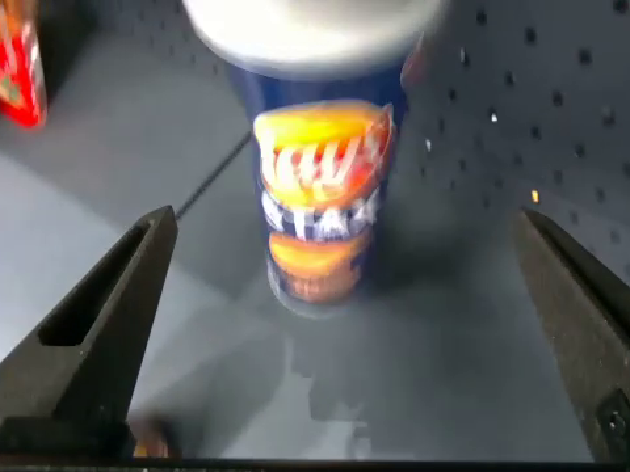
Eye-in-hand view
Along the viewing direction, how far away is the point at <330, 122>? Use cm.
12.1 centimeters
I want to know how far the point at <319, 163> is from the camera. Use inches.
5.4 inches
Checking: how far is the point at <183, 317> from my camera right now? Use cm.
28.3 centimeters
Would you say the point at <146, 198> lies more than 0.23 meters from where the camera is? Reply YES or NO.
YES
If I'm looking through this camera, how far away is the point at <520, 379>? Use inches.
10.3 inches
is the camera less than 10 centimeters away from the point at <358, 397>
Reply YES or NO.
NO
